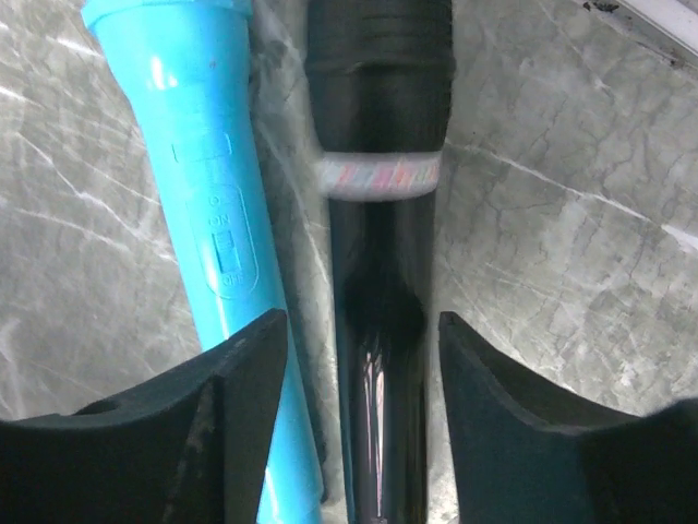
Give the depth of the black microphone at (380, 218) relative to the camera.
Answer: 134 mm.
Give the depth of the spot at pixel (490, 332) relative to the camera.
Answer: 176 mm.
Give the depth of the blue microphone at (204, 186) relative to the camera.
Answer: 155 mm.
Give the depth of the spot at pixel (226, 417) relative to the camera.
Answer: 93 mm.
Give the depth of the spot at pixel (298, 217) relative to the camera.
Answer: 185 mm.
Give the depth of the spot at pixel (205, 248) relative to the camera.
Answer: 160 mm.
